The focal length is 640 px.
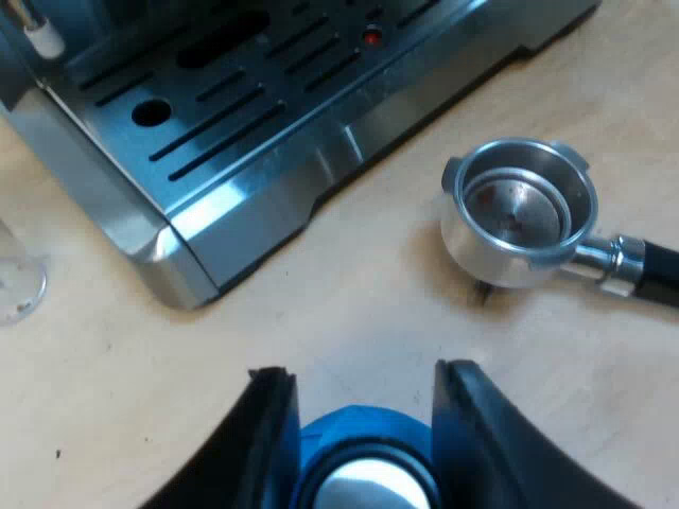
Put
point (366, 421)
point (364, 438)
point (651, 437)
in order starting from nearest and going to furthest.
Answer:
1. point (364, 438)
2. point (366, 421)
3. point (651, 437)

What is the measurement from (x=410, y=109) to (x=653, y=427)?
187 millimetres

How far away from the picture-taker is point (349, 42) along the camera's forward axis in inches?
12.84

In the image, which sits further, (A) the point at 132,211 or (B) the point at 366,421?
(A) the point at 132,211

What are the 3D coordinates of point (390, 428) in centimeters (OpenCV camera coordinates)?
(1.0, 3.6, 14.5)

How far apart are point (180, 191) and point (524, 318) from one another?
17.0 centimetres

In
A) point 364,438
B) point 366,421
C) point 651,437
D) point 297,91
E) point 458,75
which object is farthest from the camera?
point 458,75

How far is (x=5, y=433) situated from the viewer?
296mm

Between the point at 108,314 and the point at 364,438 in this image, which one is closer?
the point at 364,438

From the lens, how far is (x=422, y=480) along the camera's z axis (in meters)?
0.098

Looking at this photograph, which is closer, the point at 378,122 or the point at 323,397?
the point at 323,397

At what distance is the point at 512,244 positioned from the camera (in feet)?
0.912

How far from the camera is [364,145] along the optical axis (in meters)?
0.321

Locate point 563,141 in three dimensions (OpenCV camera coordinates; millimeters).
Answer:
(120, -72, 359)

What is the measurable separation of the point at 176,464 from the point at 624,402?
19.9 centimetres

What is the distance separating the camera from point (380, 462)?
0.099 meters

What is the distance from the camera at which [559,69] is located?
1.264ft

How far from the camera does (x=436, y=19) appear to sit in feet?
1.083

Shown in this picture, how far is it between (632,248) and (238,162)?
0.584 ft

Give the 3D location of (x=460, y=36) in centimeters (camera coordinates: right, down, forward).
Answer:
(5.8, -11.9, 33.0)

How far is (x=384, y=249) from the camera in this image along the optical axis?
33.1 centimetres

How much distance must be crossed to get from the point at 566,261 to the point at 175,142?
0.181 metres

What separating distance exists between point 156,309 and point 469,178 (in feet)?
0.542
